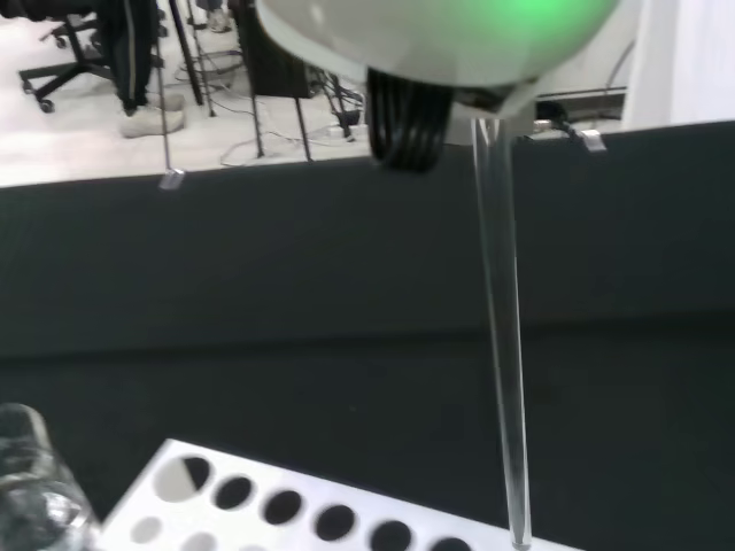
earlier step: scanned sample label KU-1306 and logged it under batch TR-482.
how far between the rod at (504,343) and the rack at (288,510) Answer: Approximately 207 mm.
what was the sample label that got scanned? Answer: KU-1306
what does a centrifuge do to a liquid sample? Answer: it spins the sample fast so the denser parts separate from the lighter ones.
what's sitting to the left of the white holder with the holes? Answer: a clear, see-through glass or plastic item is to its left.
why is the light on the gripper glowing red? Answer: it isn't red, the glow on the gripper is green.
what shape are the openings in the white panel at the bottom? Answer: round
